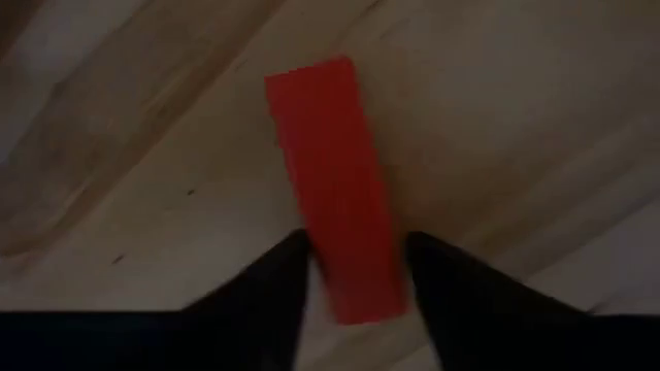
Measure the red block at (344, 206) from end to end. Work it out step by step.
Real size ≈ 6.7 cm
Edge pixels: (306, 67), (376, 322)
Size in the image = √((376 - 306)² + (322 - 67)²) = 264 px
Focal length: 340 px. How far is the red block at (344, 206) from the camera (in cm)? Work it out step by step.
Depth = focal length × real size / size in the image = 340 × 6.7 / 264 = 8.6 cm
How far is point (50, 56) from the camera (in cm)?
8.6
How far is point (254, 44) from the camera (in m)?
0.08
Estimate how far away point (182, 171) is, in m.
0.09
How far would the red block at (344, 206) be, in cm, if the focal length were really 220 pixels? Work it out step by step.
Depth = focal length × real size / size in the image = 220 × 6.7 / 264 = 5.6 cm
